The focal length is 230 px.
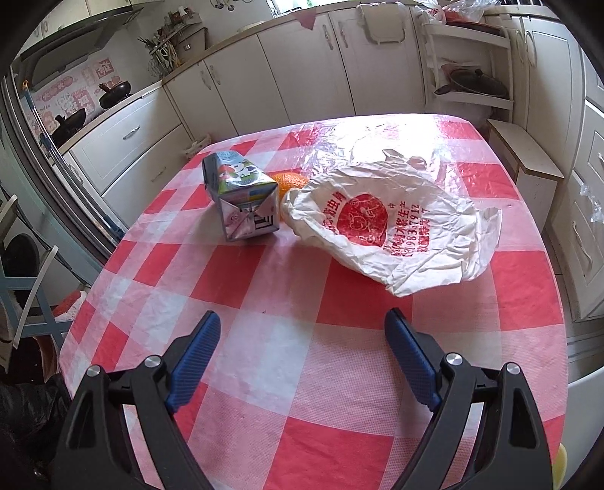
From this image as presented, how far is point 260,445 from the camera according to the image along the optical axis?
8.9 cm

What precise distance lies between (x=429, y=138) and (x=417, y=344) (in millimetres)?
246

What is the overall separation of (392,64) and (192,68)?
1.09 meters

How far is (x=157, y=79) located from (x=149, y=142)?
2.836 feet

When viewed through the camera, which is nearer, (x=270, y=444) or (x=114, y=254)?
(x=270, y=444)

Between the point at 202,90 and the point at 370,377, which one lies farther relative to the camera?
the point at 202,90

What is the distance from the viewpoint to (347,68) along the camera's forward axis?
2.648ft

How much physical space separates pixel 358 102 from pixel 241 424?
122.8 cm

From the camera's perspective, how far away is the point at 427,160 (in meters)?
0.19

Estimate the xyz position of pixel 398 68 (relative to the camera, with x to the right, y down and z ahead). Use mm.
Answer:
(434, -832, 726)

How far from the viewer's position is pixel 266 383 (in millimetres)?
113

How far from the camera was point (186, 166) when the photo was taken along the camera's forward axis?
388 mm

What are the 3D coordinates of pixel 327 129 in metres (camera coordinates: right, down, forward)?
(0.037, -0.179, 0.300)

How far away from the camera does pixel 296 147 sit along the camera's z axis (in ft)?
0.93

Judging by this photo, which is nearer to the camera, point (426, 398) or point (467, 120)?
point (426, 398)

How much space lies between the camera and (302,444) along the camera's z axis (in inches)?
3.37

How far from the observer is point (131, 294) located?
0.20 m

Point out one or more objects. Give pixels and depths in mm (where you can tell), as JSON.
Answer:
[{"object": "crumpled white bag", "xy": [389, 226], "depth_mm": 156}, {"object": "desk", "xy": [264, 264], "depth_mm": 172}, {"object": "squashed drink carton", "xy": [242, 196], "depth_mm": 156}, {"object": "orange", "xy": [289, 183]}]
